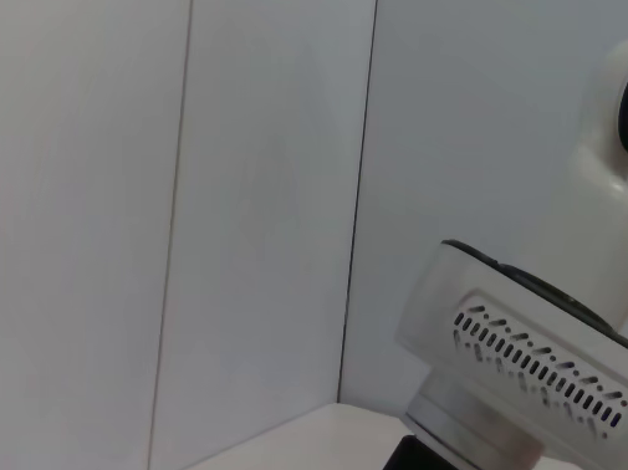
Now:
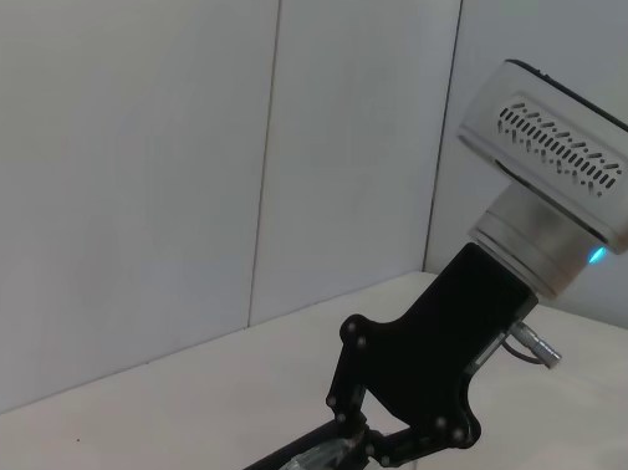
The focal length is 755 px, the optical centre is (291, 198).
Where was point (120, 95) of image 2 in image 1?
out of view
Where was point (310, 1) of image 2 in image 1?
[212, 124]
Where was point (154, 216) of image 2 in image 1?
[34, 367]
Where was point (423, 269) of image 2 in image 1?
[338, 399]
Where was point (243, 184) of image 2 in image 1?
[139, 322]
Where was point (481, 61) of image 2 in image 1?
[388, 182]
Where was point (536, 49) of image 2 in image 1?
[440, 169]
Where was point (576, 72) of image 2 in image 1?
[481, 193]
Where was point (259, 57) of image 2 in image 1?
[157, 183]
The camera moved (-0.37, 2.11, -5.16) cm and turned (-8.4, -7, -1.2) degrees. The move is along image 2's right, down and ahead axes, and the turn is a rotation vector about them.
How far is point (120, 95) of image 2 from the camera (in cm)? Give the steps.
Same point in image 1: out of view, so can't triangulate
Depth by eye ≈ 59.1 cm
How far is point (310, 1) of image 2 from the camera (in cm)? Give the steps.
Same point in image 1: (212, 124)
Lens distortion: small
Without the rotation = (212, 124) rotated by (8.4, 7, 1.2) degrees = (307, 10)
Disparity in y = 10 - 1 = 9 px, too small to triangulate
Depth by eye ≈ 74.5 cm
